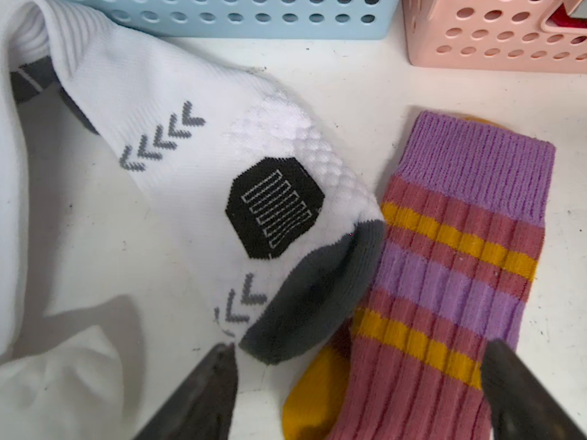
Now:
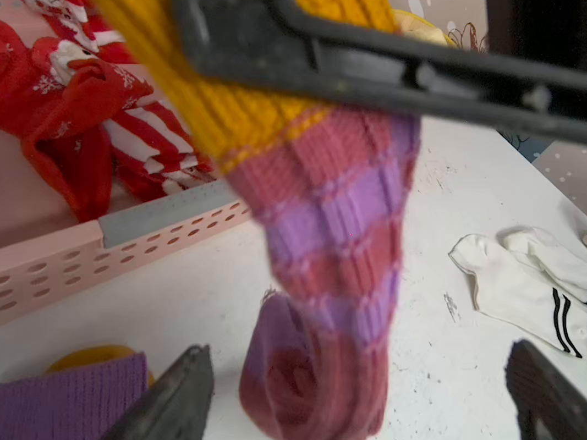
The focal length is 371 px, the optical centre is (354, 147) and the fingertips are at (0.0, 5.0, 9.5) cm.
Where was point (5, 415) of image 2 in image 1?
[430, 137]
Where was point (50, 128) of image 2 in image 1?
out of view
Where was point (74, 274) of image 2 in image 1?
[499, 45]
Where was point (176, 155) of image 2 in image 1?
out of view
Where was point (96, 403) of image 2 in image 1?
[507, 167]
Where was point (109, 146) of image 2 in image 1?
out of view
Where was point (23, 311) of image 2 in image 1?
[445, 63]
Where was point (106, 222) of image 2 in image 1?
out of view
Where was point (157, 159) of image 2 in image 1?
out of view
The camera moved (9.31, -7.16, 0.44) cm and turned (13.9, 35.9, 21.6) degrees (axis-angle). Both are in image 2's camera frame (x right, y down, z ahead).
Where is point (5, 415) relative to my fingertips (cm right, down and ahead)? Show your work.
In image 1: (430, 137)
Lens distortion: small
With the camera's turn undone = (430, 137) rotated by (-13.9, -35.9, -21.6) degrees = (199, 250)
Disparity in x = 199 - 5 = 194 px
Pixels from centre = 199 - 354 = -155 px
Depth = (focal length × move right - pixels from centre × move ahead) / disparity = (371 × 9.31 - (-155) × 0.44) / 194 = (3454.01 - (-68.2)) / 194 = 3522.21 / 194 = 18.2 cm
Right of the camera ≈ -17.2 cm
Down from the camera ≈ 12.4 cm
From the fingertips = (right, down, depth) - fingertips = (-17.2, 12.4, 18.2) - (0.0, 5.0, 9.5) = (-17.2, 7.4, 8.7) cm
Is that point where the fingertips would close? no
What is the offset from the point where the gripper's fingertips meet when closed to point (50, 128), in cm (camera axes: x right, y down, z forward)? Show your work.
In image 1: out of view, so can't triangulate
Estimated depth ≈ 23.9 cm
Right of the camera = (x - centre x) × depth / focal length = (50 - 354) × 23.9 / 371 = -19.6 cm
Down from the camera = (y - centre y) × depth / focal length = (128 - 147) × 23.9 / 371 = -1.2 cm
From the fingertips = (right, down, depth) - fingertips = (-19.6, -1.2, 23.9) - (0.0, 5.0, 9.5) = (-19.6, -6.2, 14.4) cm
Is that point where the fingertips would close? no
